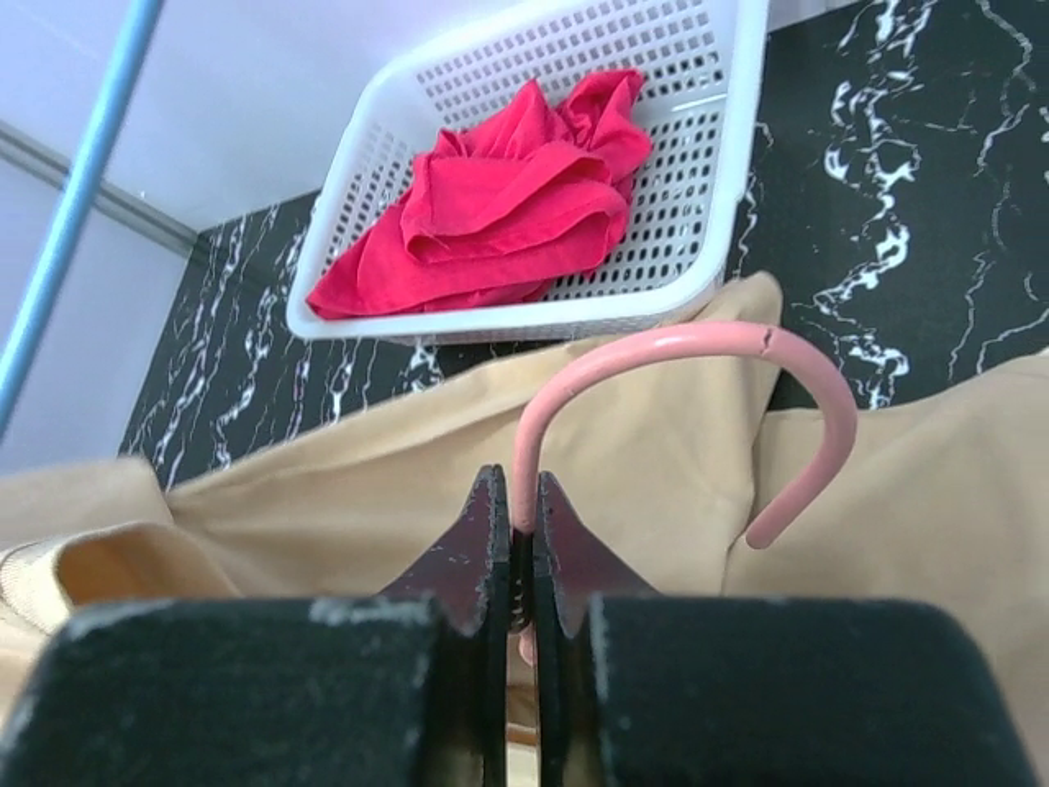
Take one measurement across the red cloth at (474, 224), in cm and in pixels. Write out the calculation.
Real size ≈ 26.6 cm
Endpoints: (316, 313), (641, 131)
Apparent size = √((641 − 316)² + (313 − 131)²) = 372 px
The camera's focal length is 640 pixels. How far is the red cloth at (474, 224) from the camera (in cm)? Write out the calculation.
Distance = focal length × real size ÷ apparent size = 640 × 26.6 ÷ 372 = 45.8 cm
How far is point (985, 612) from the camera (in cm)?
27.0
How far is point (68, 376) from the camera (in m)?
0.774
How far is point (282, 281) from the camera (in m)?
0.731
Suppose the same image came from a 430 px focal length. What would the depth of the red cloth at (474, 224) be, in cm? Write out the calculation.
Distance = focal length × real size ÷ apparent size = 430 × 26.6 ÷ 372 = 30.7 cm
